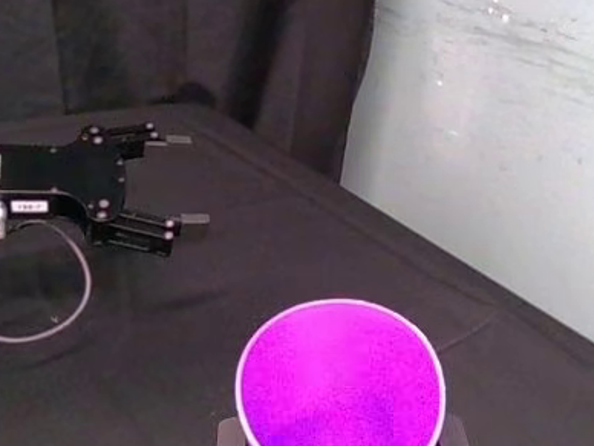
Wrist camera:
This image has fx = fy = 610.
> The point at (80, 295) is how far from the camera? Report lengths in cm. Leave out the unit.
47.9
> The point at (273, 341) closer than the point at (553, 267)?
Yes
> Find the depth of the point at (319, 101). Report lengths in cm. Leave out the unit.
92.1
> Say which is more distant from the camera: the point at (181, 400) or the point at (580, 344).
point at (580, 344)
> What's the depth to the point at (496, 334)? Report lengths in cm. Leave out the unit.
48.8
> From the point at (319, 101), how far is the point at (181, 400)? Report lengths in cm. Leave out the unit.
61.7
> Based on this photo, what's the distance between the point at (580, 344) and the point at (273, 341)? Report lengths in cm. Leave out the unit.
40.0
